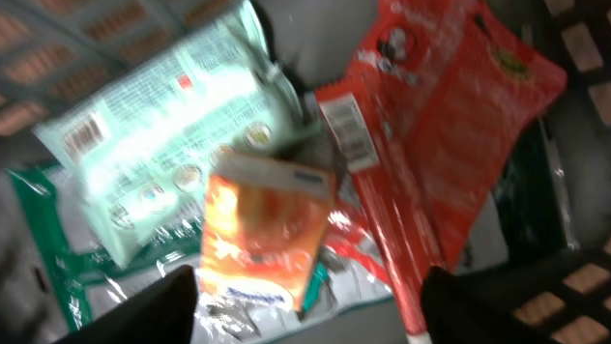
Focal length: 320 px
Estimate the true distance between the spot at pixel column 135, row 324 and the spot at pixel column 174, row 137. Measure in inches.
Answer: The distance from the spot at pixel column 135, row 324 to the spot at pixel column 174, row 137 is 3.8 inches.
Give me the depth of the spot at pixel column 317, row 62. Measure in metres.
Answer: The spot at pixel column 317, row 62 is at a depth of 0.181 metres.
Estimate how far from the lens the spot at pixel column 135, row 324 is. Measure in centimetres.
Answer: From the viewpoint of this photo, the spot at pixel column 135, row 324 is 6.6 centimetres away.
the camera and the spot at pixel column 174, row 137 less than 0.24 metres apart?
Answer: yes
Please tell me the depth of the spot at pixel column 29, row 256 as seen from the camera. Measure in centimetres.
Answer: The z-distance from the camera to the spot at pixel column 29, row 256 is 17.5 centimetres.
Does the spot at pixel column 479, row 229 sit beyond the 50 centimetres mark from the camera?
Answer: no
